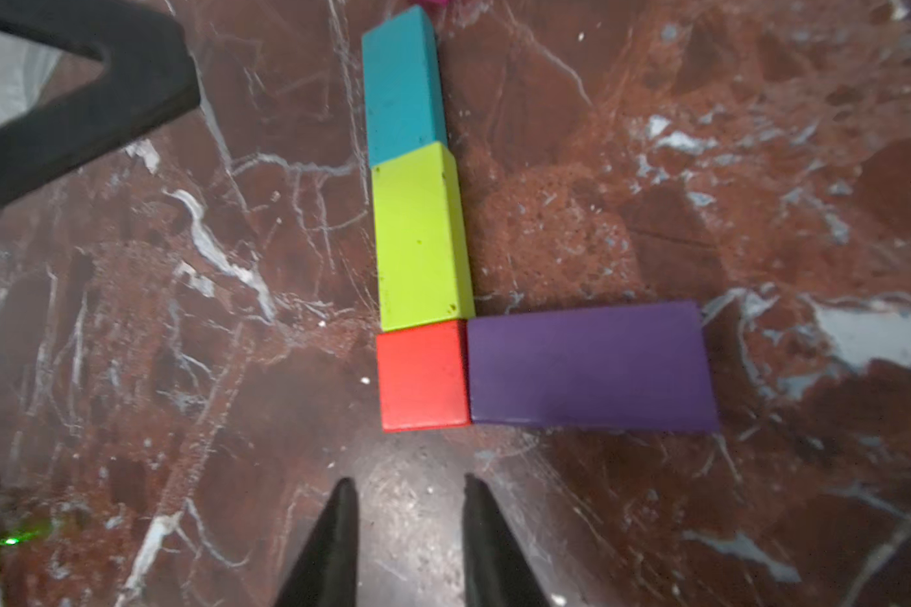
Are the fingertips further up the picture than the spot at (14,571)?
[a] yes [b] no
[a]
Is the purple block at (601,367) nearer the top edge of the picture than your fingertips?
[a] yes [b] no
[a]
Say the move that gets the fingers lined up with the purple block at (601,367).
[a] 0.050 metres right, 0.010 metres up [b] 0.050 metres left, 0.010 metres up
[a]
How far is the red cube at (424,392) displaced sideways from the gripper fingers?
0.004 metres right.
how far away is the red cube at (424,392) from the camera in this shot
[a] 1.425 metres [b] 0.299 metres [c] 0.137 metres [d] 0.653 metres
[c]
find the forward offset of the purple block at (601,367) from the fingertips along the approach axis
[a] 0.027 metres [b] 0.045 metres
[a]
